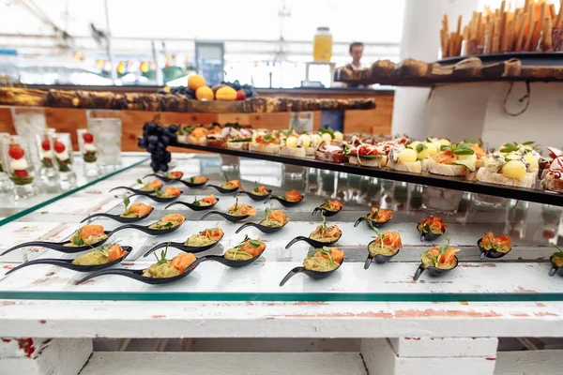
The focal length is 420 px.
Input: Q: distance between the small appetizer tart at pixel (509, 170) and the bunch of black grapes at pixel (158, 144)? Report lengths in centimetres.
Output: 61.8 cm.
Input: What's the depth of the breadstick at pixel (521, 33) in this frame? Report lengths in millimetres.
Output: 753 mm.
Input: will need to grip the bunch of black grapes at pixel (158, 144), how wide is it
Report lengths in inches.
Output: 3.7 in.
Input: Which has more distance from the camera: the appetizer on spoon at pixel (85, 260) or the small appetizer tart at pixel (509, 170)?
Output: The small appetizer tart.
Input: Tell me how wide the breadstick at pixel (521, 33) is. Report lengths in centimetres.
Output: 0.9 cm.
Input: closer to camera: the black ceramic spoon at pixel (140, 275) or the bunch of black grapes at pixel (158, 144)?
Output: The black ceramic spoon.
